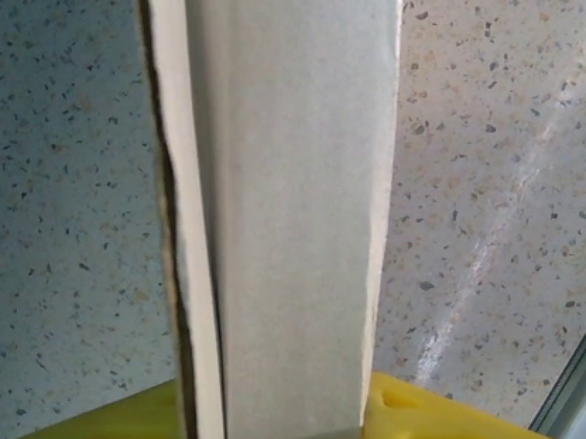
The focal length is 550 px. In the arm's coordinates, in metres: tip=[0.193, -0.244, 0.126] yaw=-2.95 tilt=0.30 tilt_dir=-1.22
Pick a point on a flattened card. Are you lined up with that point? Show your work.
Flattened card: at (295, 144)
Going straight down, the gripper lands at: (288, 401)
Gap right in the picture ≈ 0.002 m
Gap up in the picture ≈ 0.046 m
Picture right, in the arm's axes = (cos(yaw), sin(yaw)) = (cos(-2.95), sin(-2.95)) = (-0.982, -0.190)
Picture up, in the arm's axes = (-sin(yaw), cos(yaw)) = (0.190, -0.982)
Move = gap right × picture right + gap up × picture up = 0.002 × (-0.982, -0.190) + 0.046 × (0.190, -0.982) = (0.007, -0.046) m
Goal = tip + move = (0.193, -0.244) + (0.007, -0.046) = (0.200, -0.290) m
Length of the move = √(0.007² + (-0.046)²) = 0.047 m
Lined up (within 0.02 m)? 0.047 ≥ 0.02, so no
